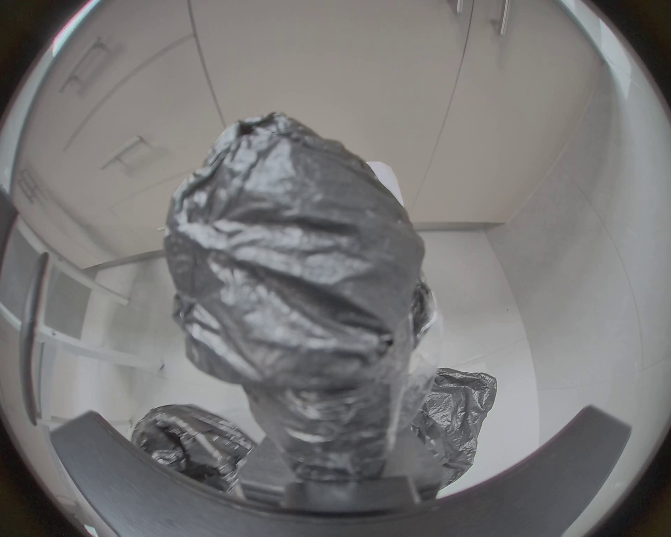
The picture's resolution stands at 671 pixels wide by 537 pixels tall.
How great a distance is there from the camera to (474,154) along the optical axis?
11.25 inches

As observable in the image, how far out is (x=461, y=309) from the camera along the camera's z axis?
48.0cm

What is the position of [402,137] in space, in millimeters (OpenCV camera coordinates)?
(119, -233, 268)

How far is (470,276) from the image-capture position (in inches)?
20.95

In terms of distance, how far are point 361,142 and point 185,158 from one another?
1.081 feet

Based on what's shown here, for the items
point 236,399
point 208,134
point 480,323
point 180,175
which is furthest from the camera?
point 480,323

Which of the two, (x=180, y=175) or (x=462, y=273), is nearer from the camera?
(x=180, y=175)

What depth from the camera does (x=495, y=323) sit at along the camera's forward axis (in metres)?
0.450

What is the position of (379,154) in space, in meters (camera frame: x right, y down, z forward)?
(0.084, -0.213, 0.301)

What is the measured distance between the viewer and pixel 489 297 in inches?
19.44

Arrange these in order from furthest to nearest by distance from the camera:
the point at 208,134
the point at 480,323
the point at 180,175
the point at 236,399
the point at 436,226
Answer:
the point at 436,226
the point at 480,323
the point at 236,399
the point at 180,175
the point at 208,134

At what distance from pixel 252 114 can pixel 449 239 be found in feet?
2.273

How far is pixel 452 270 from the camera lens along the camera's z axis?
1.788 ft

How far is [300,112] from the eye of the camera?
0.223 meters

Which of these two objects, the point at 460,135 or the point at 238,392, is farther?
the point at 238,392

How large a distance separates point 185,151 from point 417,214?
21.65 inches

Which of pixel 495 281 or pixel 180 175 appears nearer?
pixel 180 175

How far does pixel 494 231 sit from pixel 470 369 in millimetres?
512

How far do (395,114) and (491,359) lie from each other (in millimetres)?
660

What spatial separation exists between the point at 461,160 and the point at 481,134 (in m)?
0.073

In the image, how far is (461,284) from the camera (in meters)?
0.521

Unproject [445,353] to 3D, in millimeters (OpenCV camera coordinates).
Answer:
(304, 233, 423)

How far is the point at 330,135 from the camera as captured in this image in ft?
0.860
